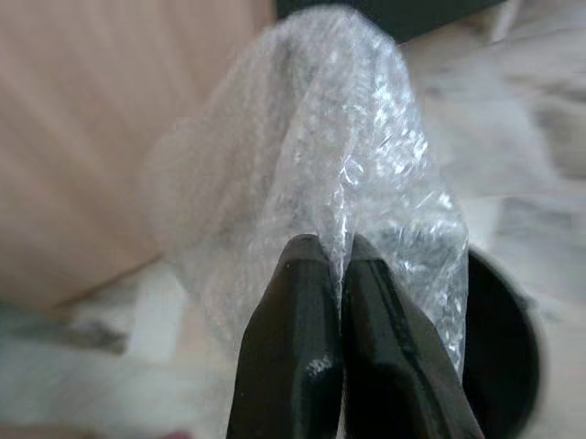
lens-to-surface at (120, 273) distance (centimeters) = 77
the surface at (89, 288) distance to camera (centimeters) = 78
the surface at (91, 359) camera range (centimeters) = 80
